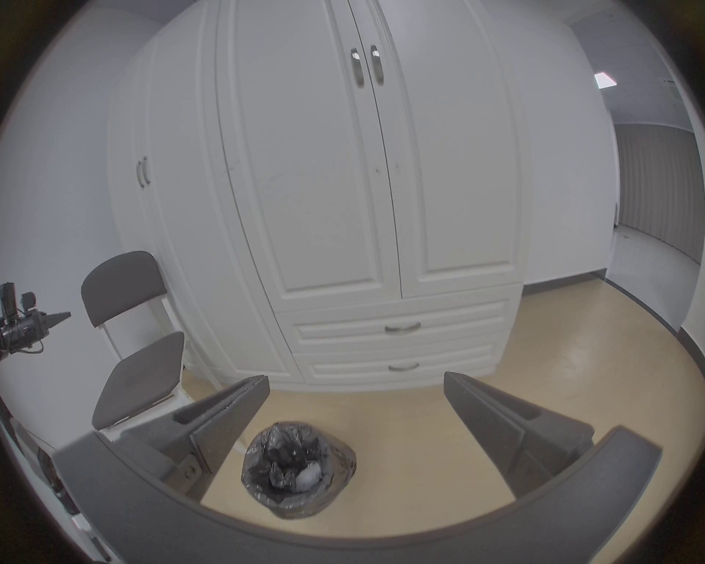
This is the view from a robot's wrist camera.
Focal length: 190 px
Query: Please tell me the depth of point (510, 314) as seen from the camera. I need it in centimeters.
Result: 51.9 cm
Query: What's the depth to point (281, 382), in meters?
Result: 0.757 m
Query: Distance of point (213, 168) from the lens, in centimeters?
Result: 39.9 cm
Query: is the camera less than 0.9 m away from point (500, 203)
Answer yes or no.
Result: yes
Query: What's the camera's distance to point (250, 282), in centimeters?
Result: 54.0 cm
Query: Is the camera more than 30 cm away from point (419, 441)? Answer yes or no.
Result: yes
